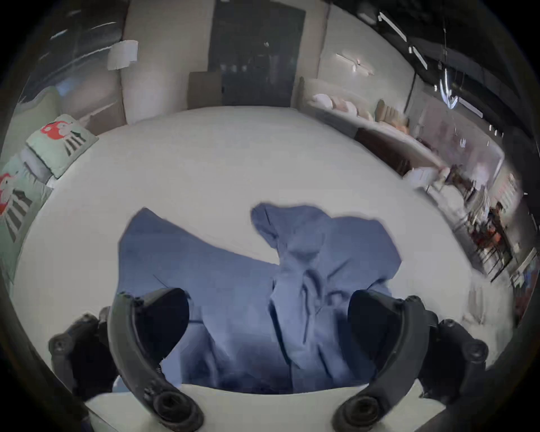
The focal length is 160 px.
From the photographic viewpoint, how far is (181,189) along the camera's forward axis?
26.5 cm

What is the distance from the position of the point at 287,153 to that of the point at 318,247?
0.31 m

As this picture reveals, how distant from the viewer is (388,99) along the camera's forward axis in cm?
272.3

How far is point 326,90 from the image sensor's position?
216.2 centimetres

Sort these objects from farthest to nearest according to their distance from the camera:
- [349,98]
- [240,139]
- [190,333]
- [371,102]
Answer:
[371,102] → [349,98] → [240,139] → [190,333]

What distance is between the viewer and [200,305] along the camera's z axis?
0.463ft

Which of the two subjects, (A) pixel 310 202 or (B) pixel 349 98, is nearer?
(A) pixel 310 202

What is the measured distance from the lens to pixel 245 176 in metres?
0.32

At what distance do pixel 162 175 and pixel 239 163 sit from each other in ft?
0.58

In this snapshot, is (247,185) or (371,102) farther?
(371,102)

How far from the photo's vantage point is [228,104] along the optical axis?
2.09 metres

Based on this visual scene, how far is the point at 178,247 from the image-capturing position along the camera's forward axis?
18.5 centimetres

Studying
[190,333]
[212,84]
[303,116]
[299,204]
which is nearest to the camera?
[190,333]

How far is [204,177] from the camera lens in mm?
299

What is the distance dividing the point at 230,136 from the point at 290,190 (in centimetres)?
31.9

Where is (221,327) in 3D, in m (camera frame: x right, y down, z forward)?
(-0.049, 0.111, 0.129)

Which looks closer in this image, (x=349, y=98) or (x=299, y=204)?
(x=299, y=204)

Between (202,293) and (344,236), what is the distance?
213 millimetres

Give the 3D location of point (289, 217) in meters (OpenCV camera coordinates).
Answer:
(0.030, 0.003, 0.248)

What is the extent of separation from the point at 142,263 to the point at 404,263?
1.365ft

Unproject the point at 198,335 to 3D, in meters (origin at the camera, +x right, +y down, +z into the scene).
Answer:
(-0.071, 0.118, 0.119)

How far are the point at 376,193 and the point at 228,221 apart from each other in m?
0.37

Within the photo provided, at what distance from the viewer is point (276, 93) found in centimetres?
222.2
